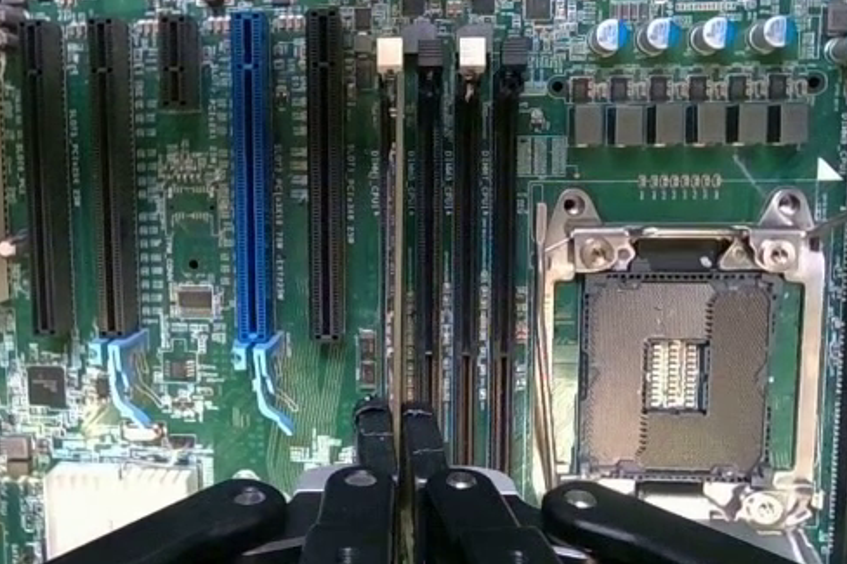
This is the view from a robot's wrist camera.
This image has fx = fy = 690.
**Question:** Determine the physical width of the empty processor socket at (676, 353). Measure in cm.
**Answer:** 4.8

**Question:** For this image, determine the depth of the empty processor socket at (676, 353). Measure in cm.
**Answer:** 18.6

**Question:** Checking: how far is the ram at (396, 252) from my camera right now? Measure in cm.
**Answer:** 18.7

